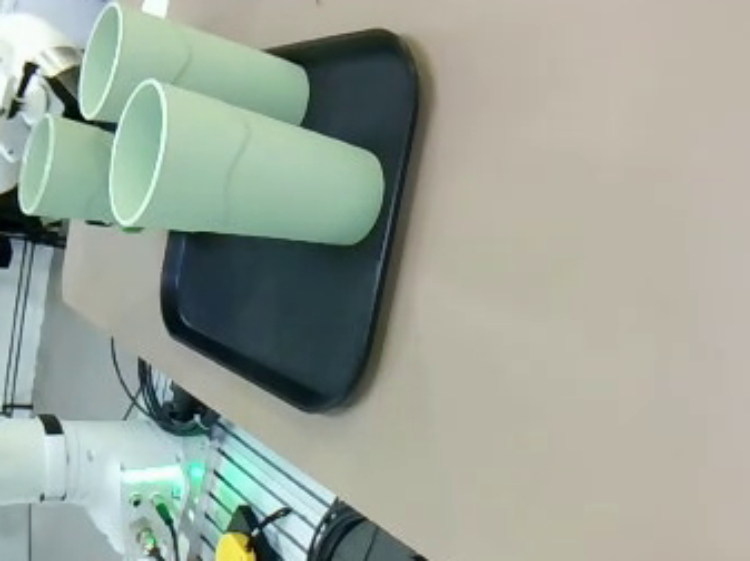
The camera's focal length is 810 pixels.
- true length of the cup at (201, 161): 17.2 cm
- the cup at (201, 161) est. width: 7.3 cm
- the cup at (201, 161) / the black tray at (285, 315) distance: 19.4 cm
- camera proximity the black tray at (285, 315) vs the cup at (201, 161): the cup
